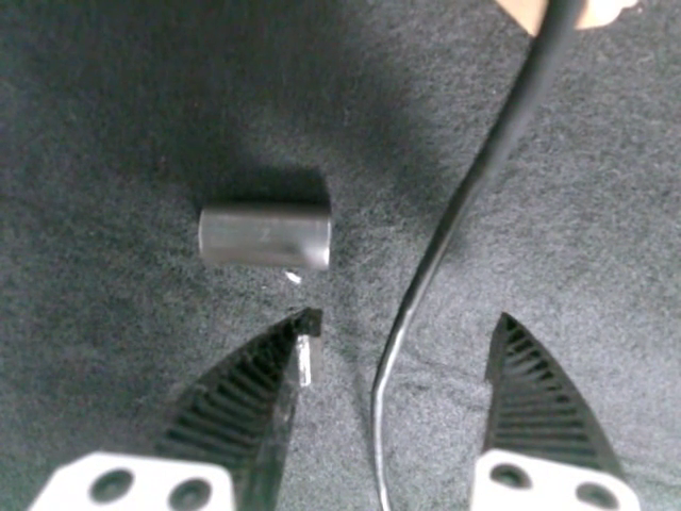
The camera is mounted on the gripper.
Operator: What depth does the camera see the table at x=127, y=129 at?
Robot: 154 mm
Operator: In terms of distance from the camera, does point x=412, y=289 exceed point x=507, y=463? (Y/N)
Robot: Y
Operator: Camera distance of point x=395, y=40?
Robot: 144 mm
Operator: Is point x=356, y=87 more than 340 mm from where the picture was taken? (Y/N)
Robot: N
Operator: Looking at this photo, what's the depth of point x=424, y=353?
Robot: 177 mm
